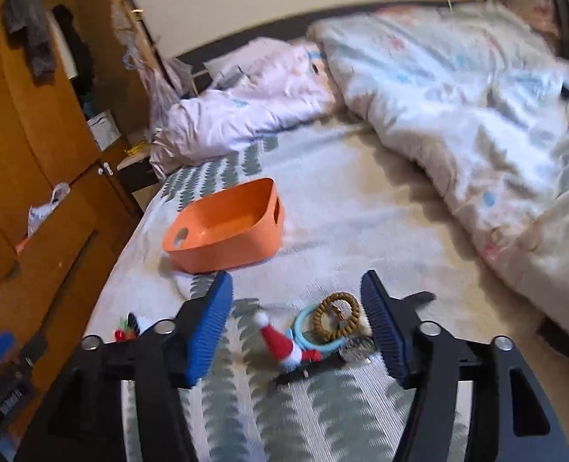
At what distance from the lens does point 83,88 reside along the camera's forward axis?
117.4cm

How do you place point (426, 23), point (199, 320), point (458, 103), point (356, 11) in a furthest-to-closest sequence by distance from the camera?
1. point (356, 11)
2. point (426, 23)
3. point (458, 103)
4. point (199, 320)

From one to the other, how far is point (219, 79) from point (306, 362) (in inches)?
42.73

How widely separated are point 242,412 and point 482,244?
1.069 feet

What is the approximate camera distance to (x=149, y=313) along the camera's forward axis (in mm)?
383

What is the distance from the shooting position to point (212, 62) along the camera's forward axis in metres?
1.167

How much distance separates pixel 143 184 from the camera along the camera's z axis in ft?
4.693

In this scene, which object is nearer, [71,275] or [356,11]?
[71,275]

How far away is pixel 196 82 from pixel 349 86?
100.3cm

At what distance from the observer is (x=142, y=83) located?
4.226 ft

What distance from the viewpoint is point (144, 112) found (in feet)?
4.685

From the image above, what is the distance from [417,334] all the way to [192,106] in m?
0.917

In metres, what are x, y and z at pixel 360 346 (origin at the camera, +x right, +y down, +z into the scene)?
(0.076, 0.119, 0.249)

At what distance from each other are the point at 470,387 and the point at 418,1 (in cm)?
187.5

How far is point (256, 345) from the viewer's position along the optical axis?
0.967 ft

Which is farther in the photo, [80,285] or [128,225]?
[128,225]

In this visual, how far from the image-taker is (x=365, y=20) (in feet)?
2.587

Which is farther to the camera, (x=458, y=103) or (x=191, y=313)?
(x=458, y=103)

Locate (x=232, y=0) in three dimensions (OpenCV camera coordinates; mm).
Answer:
(-316, -1297, 1098)

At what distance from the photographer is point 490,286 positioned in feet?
0.773

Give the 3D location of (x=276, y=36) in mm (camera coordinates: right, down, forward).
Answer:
(-57, -1067, 1211)

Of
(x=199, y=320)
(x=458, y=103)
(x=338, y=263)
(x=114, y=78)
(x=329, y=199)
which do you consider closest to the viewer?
(x=199, y=320)

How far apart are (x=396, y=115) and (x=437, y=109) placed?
3.90 inches
